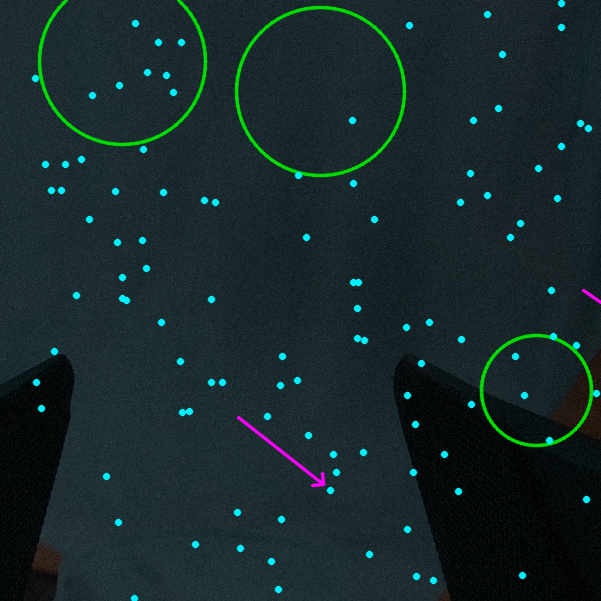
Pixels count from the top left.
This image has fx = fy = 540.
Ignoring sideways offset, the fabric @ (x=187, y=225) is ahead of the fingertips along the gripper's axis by 8 centimeters.
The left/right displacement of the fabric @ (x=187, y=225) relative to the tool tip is 2 centimeters left.
